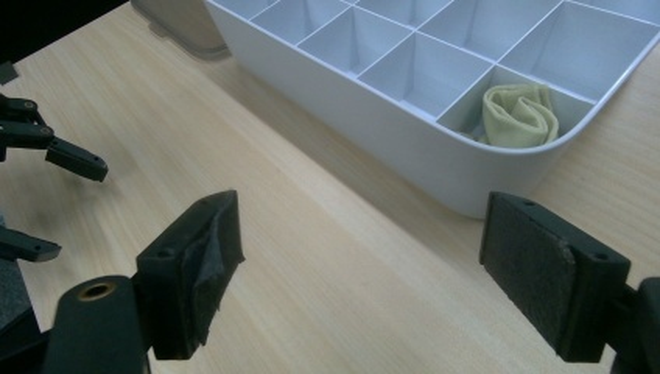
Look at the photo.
dist the point at (321,208) to the cloth located at (517,117)? Answer in a sentence. Answer: Going straight from the point at (321,208) to the cloth located at (517,117) covers 5.3 in.
For the log: distance between the point at (456,278) and the point at (78,232)? Answer in a sentence. Answer: Measured point to point, the point at (456,278) and the point at (78,232) are 11.0 in apart.
Depth of the cloth located at (517,117) from the viewer? Answer in a sentence. Answer: The camera is separated from the cloth located at (517,117) by 7.5 in.
Can you tell how far the point at (288,184) is from the camera? Answer in a sentence. Answer: The camera depth at the point at (288,184) is 10.0 in.
If I'm looking through this camera, how far away is the point at (78,232)? Answer in a sentence. Answer: In this image, the depth of the point at (78,232) is roughly 10.4 in.
Distance of the point at (587,164) from the lens? Answer in a sentence. Answer: The range from the camera to the point at (587,164) is 8.8 in.
At what distance from the camera does the point at (393,250) appear? Answer in a sentence. Answer: Looking through the camera, the point at (393,250) is about 8.4 in away.
Would you say the point at (321,208) is behind the point at (466,178), depth-wise, from the camera's view? Answer: yes
